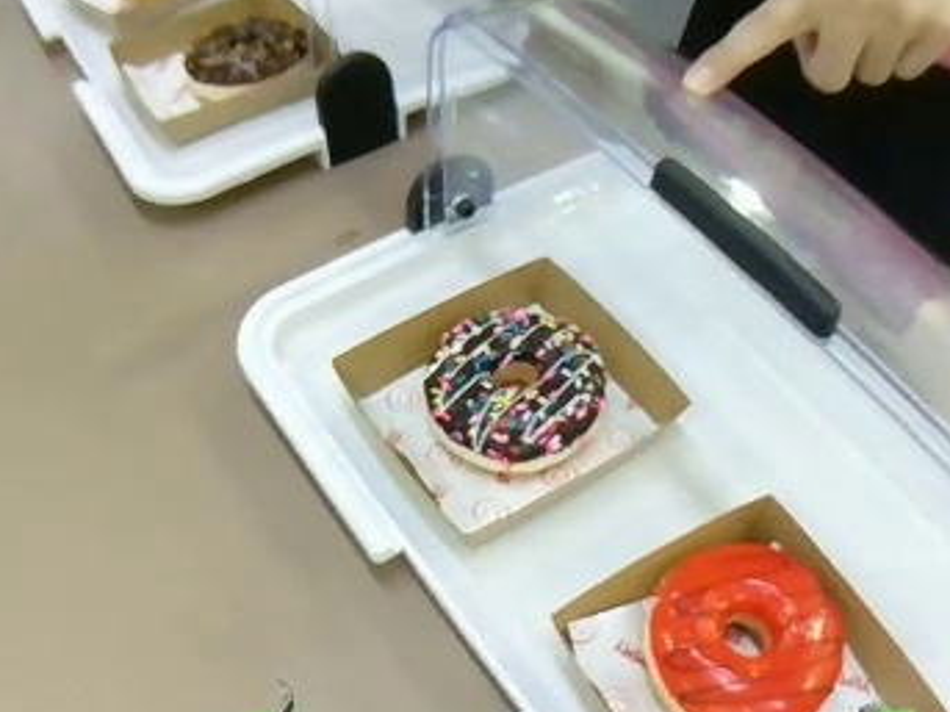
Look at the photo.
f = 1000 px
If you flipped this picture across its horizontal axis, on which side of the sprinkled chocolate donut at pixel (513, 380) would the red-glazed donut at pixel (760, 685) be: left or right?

right

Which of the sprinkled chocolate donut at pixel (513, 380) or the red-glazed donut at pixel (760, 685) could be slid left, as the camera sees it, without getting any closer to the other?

the sprinkled chocolate donut

